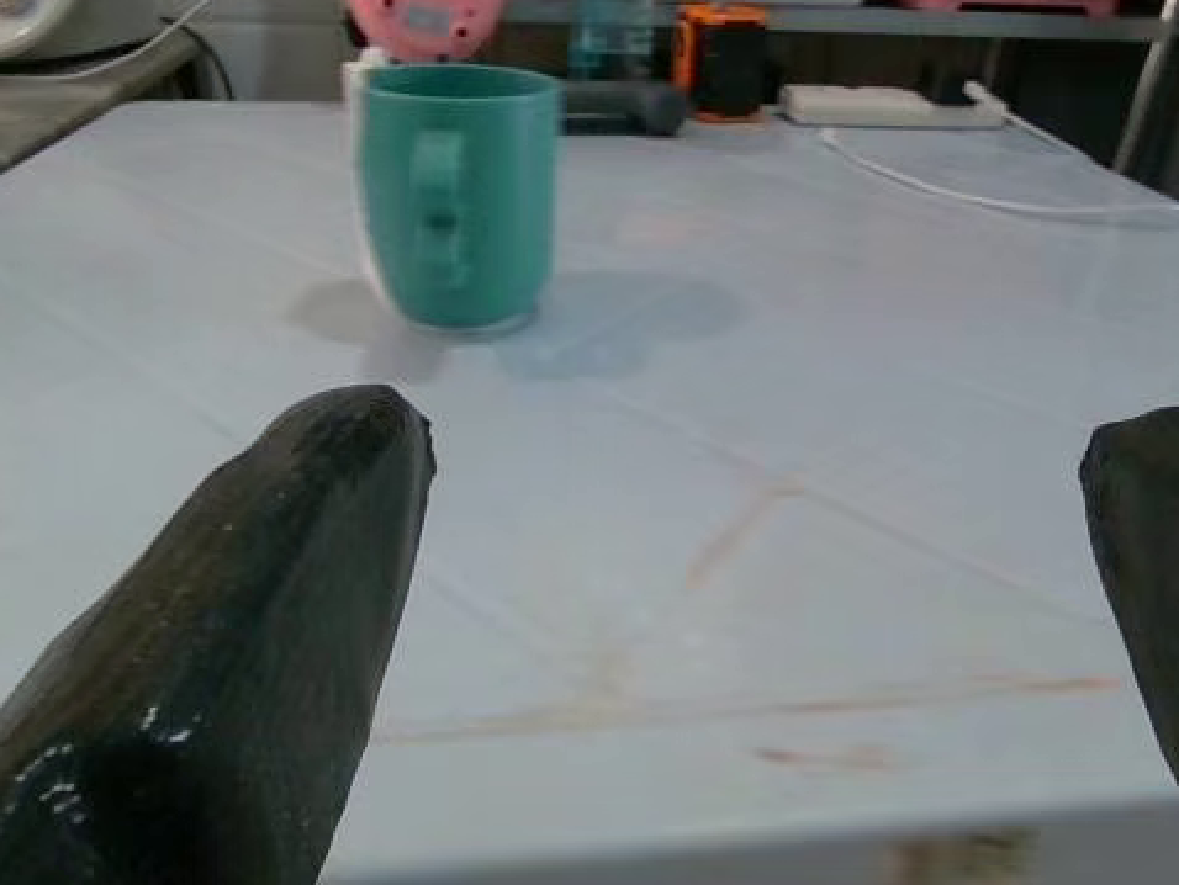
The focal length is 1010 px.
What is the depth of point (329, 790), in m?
0.075
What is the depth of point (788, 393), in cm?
37.3
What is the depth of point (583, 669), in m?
0.233
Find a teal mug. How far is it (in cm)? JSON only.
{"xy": [457, 151], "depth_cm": 35.0}
